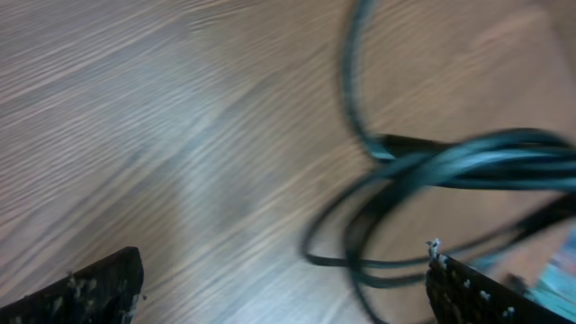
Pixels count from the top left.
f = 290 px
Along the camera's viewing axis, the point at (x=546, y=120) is 0.575 meters out.
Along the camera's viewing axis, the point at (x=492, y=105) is 0.514 meters out.
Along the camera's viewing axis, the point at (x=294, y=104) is 0.369 meters out.
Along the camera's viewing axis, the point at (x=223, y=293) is 0.323 meters out.
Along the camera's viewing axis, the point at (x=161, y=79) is 0.312 meters out.
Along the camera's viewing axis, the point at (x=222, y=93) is 0.335 meters out.
